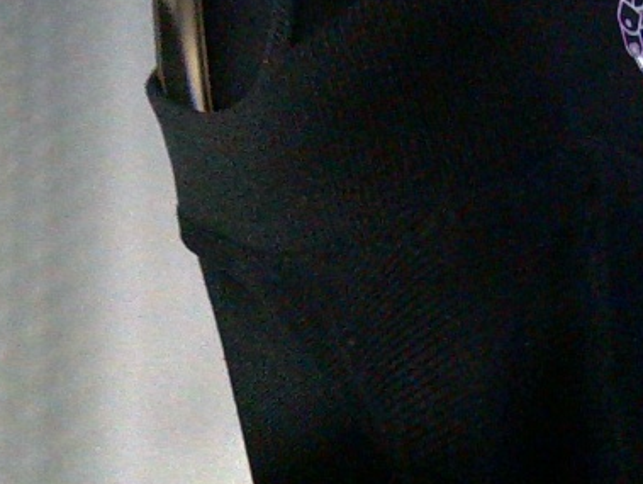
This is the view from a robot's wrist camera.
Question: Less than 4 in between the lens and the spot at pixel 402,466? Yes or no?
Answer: Yes

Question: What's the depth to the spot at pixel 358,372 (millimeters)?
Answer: 69

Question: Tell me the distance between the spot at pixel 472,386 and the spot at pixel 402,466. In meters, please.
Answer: 0.011

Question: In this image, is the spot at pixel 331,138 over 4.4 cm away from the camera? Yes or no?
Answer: Yes

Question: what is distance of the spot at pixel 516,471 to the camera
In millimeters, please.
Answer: 64

